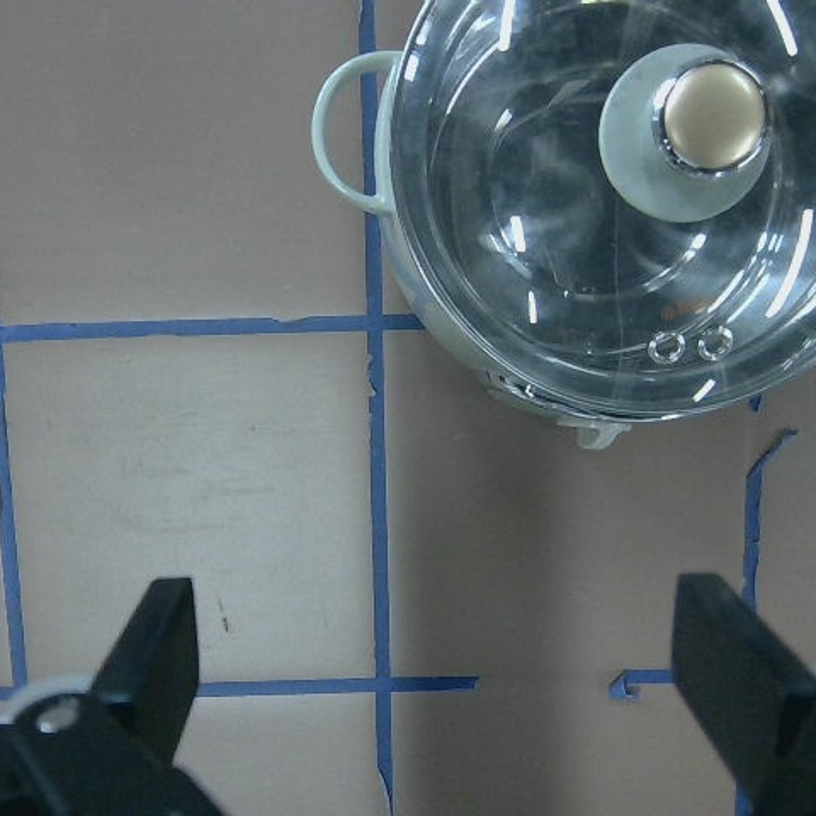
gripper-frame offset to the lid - Right 93 millimetres, up 87 millimetres, forward 177 millimetres
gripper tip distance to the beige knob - 226 millimetres
